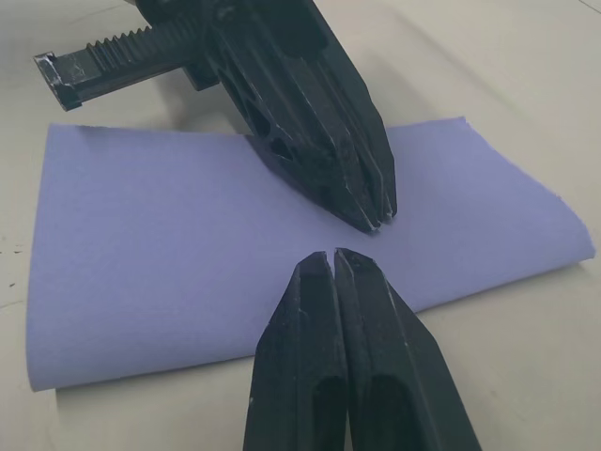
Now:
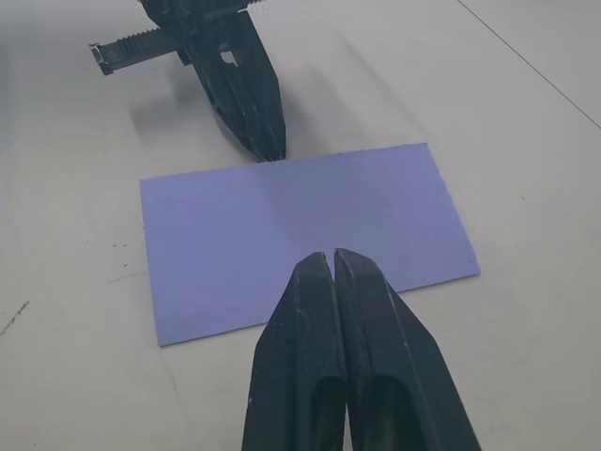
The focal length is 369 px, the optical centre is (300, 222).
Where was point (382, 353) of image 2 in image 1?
on the gripper
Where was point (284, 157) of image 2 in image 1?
moved
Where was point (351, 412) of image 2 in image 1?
on the gripper
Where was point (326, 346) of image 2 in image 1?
on the gripper
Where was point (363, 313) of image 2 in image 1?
on the gripper
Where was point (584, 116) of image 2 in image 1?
out of view
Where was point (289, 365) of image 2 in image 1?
on the gripper
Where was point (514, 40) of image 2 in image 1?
out of view
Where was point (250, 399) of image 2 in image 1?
on the gripper
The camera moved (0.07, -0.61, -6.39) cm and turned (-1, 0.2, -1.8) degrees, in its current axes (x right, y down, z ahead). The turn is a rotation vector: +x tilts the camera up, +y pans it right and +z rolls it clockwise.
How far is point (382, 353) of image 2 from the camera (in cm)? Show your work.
Match in image 1: it moves with the camera, so can't triangulate
Depth by eye ≈ 6.1 cm
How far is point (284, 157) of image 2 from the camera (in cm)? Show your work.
Match in image 1: it moved, so can't triangulate
Depth by eye ≈ 18.3 cm
